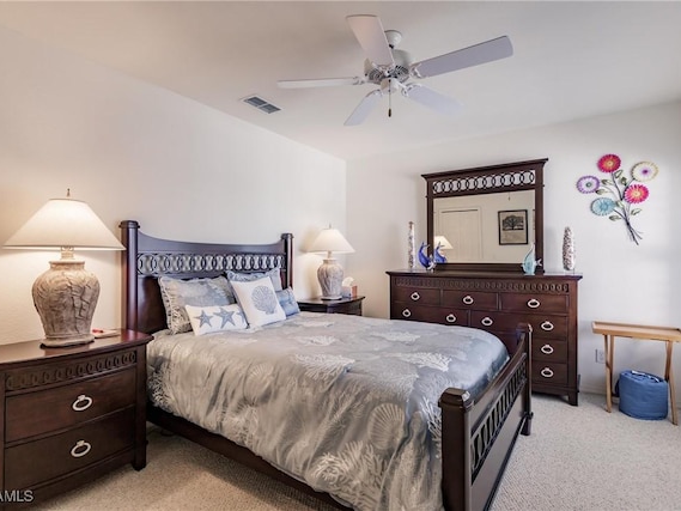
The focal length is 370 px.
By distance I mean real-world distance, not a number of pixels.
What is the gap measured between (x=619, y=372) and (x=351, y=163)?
3.82 meters

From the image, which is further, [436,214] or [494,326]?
[436,214]

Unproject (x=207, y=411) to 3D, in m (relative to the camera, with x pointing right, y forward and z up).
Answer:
(-0.77, 2.16, -0.90)

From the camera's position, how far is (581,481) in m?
2.20

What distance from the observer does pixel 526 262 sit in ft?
12.2

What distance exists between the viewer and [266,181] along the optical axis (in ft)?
13.1

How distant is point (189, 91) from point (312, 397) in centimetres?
260

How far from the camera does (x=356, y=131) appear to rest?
402cm

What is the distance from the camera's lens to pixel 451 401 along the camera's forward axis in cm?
133

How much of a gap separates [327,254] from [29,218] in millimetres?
3052

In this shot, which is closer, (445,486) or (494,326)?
(445,486)

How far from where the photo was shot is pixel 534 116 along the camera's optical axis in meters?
3.65

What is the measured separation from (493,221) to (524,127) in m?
1.02

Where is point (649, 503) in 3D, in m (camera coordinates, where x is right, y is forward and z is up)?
(1.63, 2.01, -1.31)

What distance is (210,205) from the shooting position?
338cm

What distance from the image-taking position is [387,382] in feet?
5.50

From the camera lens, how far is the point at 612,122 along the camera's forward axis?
358 cm

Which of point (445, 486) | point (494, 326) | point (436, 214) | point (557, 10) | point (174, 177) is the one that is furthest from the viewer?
point (436, 214)

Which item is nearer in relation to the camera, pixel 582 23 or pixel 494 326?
pixel 582 23

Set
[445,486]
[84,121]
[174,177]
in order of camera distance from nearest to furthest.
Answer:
[445,486]
[84,121]
[174,177]

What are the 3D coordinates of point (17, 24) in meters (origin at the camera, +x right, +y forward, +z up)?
(-1.87, 2.14, 1.34)

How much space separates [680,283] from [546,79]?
216 centimetres

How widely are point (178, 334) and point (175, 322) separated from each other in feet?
0.33
